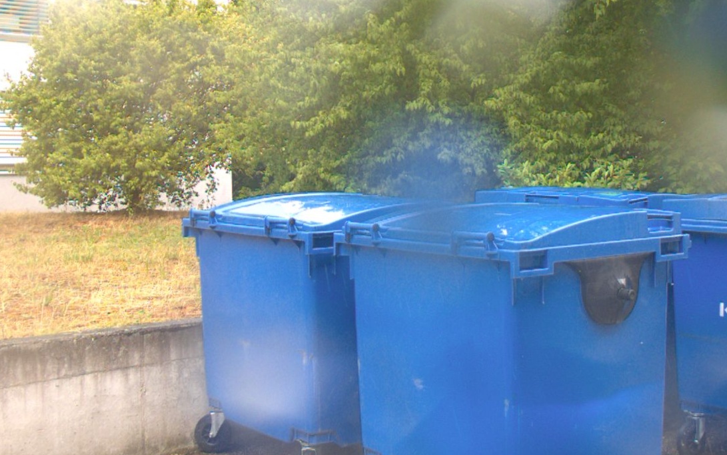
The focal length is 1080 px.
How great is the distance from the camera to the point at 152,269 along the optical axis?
29.7 feet

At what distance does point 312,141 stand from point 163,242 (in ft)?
6.39

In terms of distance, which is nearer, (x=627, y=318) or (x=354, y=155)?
(x=627, y=318)

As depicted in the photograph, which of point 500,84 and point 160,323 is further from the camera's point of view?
point 500,84

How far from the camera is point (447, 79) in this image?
961 centimetres

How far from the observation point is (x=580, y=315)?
13.3ft

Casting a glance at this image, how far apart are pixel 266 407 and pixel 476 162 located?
4.49 m

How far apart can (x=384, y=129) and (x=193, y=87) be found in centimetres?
516

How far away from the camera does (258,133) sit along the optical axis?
40.5ft

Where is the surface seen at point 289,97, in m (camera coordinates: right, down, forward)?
(-0.73, -1.24, 10.73)

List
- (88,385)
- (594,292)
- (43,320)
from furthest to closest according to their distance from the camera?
1. (43,320)
2. (88,385)
3. (594,292)

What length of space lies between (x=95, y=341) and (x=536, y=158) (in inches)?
192

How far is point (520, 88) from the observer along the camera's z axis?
9.31 m

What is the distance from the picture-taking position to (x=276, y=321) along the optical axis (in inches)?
206

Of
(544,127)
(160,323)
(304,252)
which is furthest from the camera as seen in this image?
(544,127)

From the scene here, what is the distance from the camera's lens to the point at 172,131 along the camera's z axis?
14.2 m

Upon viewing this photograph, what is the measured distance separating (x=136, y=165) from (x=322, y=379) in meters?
10.2

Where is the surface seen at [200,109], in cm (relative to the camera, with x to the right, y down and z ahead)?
(-217, -150, 1446)

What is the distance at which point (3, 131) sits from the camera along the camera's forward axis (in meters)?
18.1

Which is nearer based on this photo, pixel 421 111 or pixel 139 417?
pixel 139 417

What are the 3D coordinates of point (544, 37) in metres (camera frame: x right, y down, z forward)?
(1.74, -1.73, 10.20)

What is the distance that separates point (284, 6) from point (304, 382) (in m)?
6.99

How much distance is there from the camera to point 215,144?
14.8 metres
